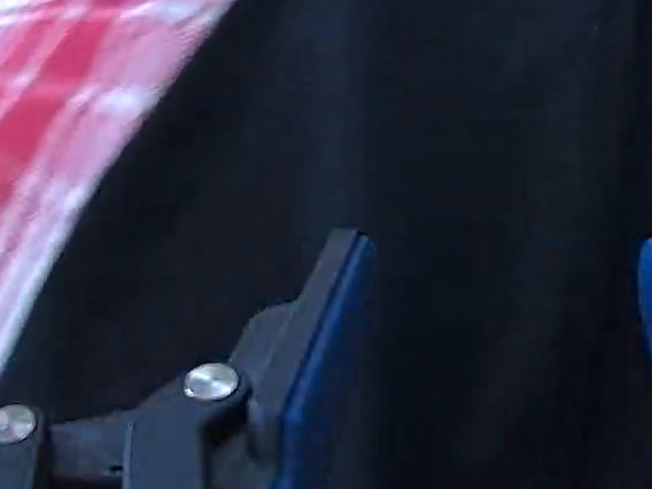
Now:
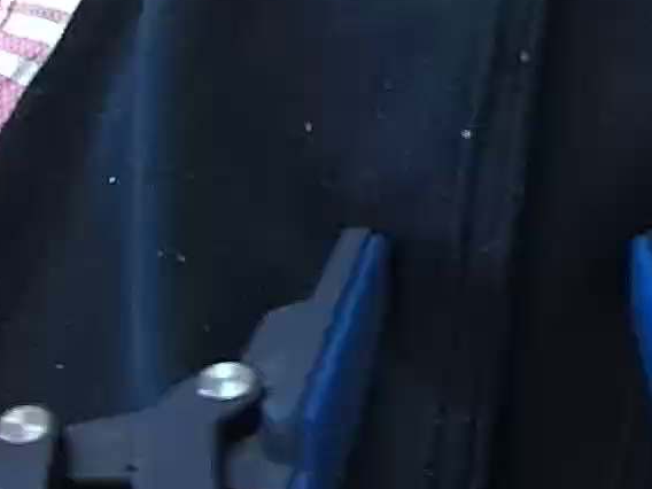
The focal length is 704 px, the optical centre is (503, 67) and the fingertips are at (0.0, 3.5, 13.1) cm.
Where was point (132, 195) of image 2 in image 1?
[316, 110]
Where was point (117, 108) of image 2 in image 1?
[298, 40]
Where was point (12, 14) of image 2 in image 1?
out of view
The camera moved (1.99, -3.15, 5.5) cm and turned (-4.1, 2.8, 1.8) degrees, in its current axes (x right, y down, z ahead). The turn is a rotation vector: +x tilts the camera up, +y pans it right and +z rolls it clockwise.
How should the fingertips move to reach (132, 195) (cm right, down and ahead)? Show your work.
Match in image 1: (316, 110)
Lens distortion: too large to triangulate
Depth ~ 12.5 cm
Right of the camera ~ -7.4 cm
Down from the camera ~ 2.6 cm
From the fingertips = (right, down, depth) - fingertips = (-7.4, 2.6, 12.5) - (0.0, 3.5, 13.1) = (-7.4, -0.9, -0.6) cm
Between the fingers? no
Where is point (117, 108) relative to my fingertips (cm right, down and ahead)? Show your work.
Match in image 1: (298, 40)
Lens distortion: too large to triangulate
Depth ~ 14.4 cm
Right of the camera ~ -8.9 cm
Down from the camera ~ 0.9 cm
From the fingertips = (right, down, depth) - fingertips = (-8.9, 0.9, 14.4) - (0.0, 3.5, 13.1) = (-8.9, -2.6, 1.3) cm
Between the fingers? no
